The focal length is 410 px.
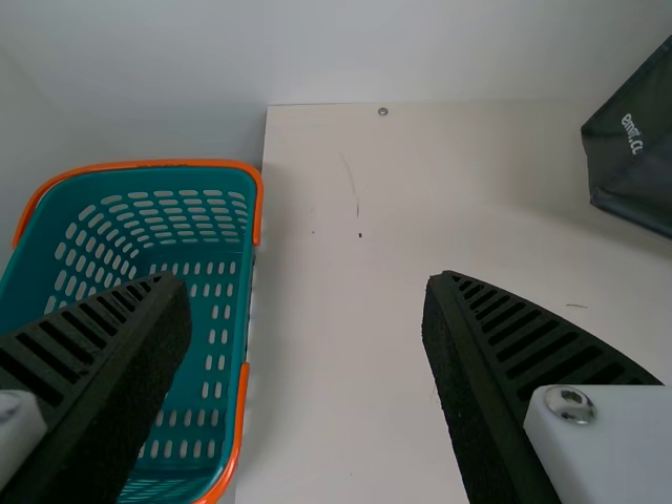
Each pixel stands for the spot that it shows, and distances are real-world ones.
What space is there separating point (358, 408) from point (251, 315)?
0.499 feet

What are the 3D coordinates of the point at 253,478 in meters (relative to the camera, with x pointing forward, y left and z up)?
(0.382, 0.077, -0.219)

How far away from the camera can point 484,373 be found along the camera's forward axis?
8.2 centimetres

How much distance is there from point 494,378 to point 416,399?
35.8cm

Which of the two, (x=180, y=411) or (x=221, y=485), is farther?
(x=180, y=411)

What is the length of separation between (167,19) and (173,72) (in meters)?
0.08

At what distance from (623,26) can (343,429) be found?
582mm

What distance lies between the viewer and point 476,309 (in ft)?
0.34

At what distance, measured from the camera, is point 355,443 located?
39.3 centimetres

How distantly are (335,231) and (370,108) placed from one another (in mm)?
211

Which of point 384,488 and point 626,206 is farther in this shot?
point 626,206

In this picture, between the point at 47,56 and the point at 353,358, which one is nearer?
the point at 353,358

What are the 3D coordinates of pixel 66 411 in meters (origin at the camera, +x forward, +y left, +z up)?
(0.069, 0.046, -0.028)

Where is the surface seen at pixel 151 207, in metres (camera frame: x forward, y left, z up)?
(0.519, 0.234, 0.049)

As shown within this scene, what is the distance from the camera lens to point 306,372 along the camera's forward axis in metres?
0.43

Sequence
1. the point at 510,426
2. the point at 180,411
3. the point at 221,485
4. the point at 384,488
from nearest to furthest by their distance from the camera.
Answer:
the point at 510,426
the point at 221,485
the point at 384,488
the point at 180,411

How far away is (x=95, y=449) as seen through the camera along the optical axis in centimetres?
7.0

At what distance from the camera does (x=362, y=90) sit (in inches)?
22.98

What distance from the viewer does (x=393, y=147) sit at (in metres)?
0.56

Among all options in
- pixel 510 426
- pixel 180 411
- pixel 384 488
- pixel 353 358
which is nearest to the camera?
pixel 510 426

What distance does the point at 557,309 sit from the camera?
0.45m

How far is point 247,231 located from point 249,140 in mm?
284

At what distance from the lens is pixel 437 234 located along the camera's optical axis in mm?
496
